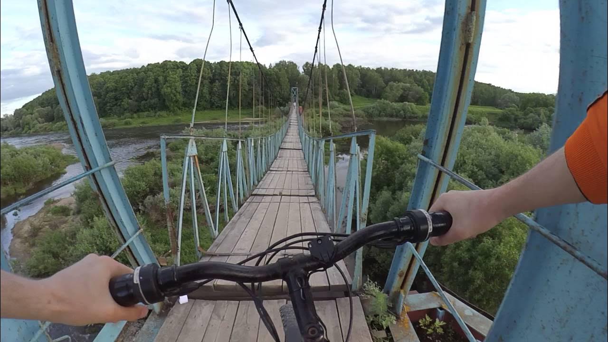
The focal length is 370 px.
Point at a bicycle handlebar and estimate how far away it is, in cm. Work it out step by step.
Pixel: (330, 253)
Edges: (112, 294), (450, 221)
Apparent size = √((450 - 112)² + (294 - 221)²) = 346 px
Physical size ≈ 66.0 cm
Distance from the camera = focal length · physical size / apparent size = 370 · 66.0 / 346 = 70.6 cm
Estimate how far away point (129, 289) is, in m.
0.64
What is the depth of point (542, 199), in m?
0.64
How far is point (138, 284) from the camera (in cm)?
64.3
